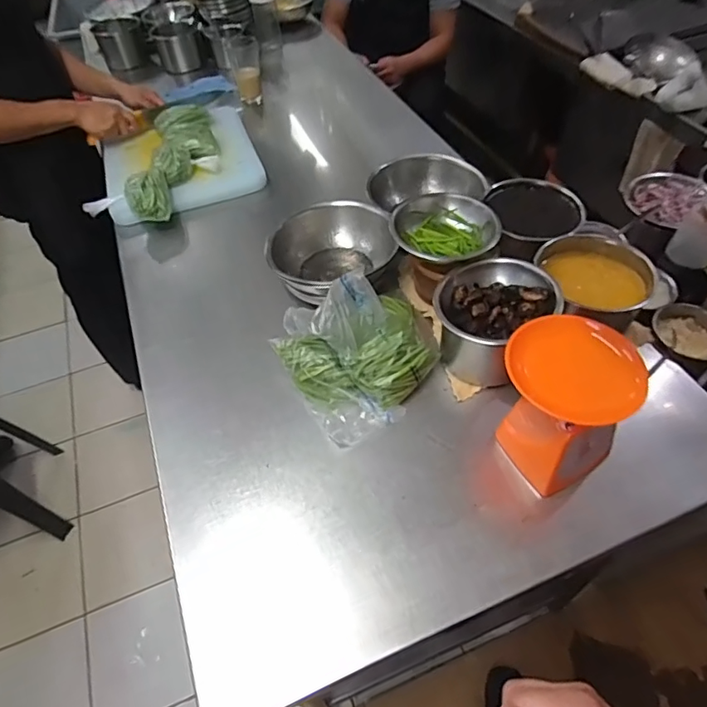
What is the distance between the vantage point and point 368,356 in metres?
0.756

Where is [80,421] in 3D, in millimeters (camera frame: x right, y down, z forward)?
(-939, 235, 1765)

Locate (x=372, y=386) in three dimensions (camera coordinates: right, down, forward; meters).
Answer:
(0.028, 0.048, 0.760)

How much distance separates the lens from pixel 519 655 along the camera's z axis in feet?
4.230

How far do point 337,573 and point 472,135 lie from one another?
224.1cm

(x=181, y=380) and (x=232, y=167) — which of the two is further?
(x=232, y=167)

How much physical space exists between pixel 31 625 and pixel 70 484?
0.403m

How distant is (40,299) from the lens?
7.376 ft

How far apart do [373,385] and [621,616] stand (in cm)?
104.6

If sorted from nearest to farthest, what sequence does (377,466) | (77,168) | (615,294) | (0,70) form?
(377,466) → (615,294) → (0,70) → (77,168)

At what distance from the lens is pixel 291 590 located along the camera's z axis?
2.088 ft

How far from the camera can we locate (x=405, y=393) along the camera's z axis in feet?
2.510

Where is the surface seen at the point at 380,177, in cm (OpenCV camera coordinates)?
(5.3, -34.4, 100.8)

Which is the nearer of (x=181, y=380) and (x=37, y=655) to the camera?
(x=181, y=380)

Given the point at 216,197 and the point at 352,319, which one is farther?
the point at 216,197

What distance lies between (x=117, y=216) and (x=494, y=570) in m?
0.995

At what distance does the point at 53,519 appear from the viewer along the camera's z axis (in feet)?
4.957

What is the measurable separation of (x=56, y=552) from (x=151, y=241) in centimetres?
102.7

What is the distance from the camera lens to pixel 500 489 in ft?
2.283

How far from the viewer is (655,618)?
1.300 meters

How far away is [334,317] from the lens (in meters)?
0.746

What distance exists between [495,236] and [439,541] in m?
0.470

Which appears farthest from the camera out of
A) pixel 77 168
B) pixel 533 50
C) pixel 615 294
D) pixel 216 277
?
pixel 533 50
